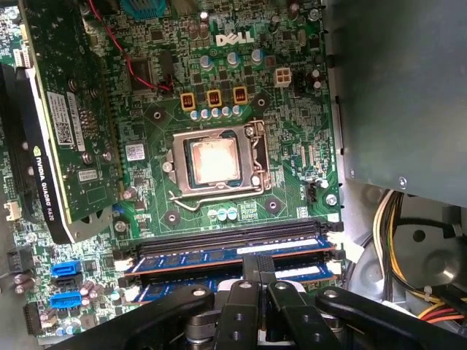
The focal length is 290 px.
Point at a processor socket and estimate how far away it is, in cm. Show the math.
Position in the image: (221, 163)
Edge pixels: (167, 174), (268, 158)
Size in pixels = √((268 - 167)² + (174 - 158)²) = 102 px
Actual size ≈ 7.3 cm
Depth = focal length × actual size / size in pixels = 290 × 7.3 / 102 = 20.8 cm
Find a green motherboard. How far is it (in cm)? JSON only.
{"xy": [217, 144], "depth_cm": 20.3}
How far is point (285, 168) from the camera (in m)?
0.211
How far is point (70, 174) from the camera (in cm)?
14.4
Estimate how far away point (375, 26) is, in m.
0.153
